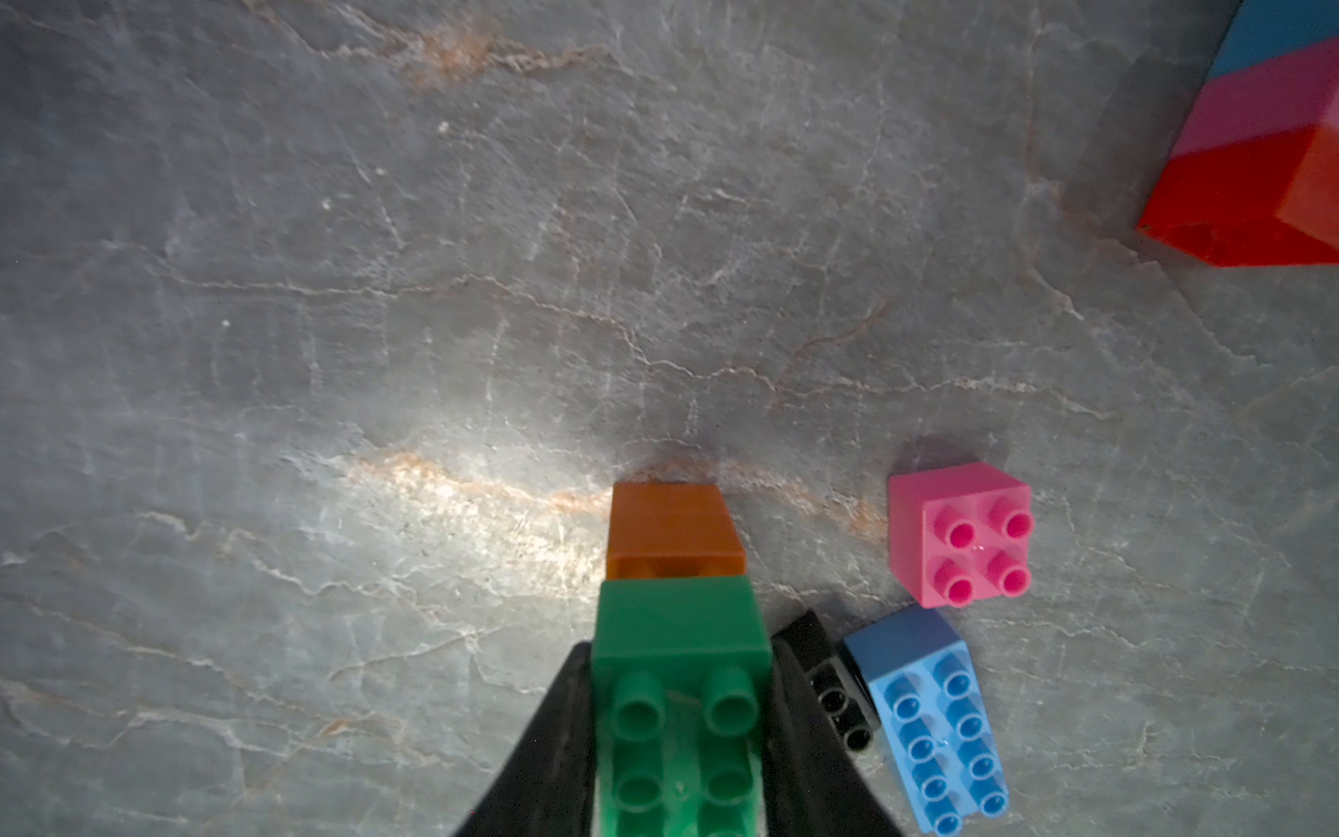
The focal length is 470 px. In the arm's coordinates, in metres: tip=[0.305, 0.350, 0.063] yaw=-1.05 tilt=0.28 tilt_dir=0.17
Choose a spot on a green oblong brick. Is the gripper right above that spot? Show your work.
Green oblong brick: pixel (681, 622)
Spot straight below the gripper: (676, 674)
Offset right in the image ~ 0.000 m
Offset up in the image ~ 0.015 m
Image right, in the arm's axes = (cos(yaw), sin(yaw)) = (cos(-1.05), sin(-1.05)) = (0.498, -0.867)
Image up, in the arm's axes = (-sin(yaw), cos(yaw)) = (0.867, 0.498)
Move = offset right * image right + offset up * image up = 0.000 * (0.498, -0.867) + 0.015 * (0.867, 0.498) = (0.013, 0.007) m
Target = tip + move = (0.305, 0.350) + (0.013, 0.007) = (0.318, 0.357) m
Distance to move = sqrt(0.013**2 + 0.007**2) = 0.015 m
Lined up (within 0.02 m)? 0.015 < 0.02, so yes
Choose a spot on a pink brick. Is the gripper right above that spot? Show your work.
Pink brick: pixel (958, 534)
Spot straight below the gripper: (676, 674)
Offset right in the image ~ 0.081 m
Offset up in the image ~ 0.010 m
Image right, in the arm's axes = (cos(yaw), sin(yaw)) = (cos(-1.05), sin(-1.05)) = (0.498, -0.867)
Image up, in the arm's axes = (-sin(yaw), cos(yaw)) = (0.867, 0.498)
Move = offset right * image right + offset up * image up = 0.081 * (0.498, -0.867) + 0.010 * (0.867, 0.498) = (0.049, -0.065) m
Target = tip + move = (0.305, 0.350) + (0.049, -0.065) = (0.354, 0.285) m
Distance to move = sqrt(0.049**2 + (-0.065)**2) = 0.081 m
Lined up (within 0.02 m)? 0.081 >= 0.02, so no
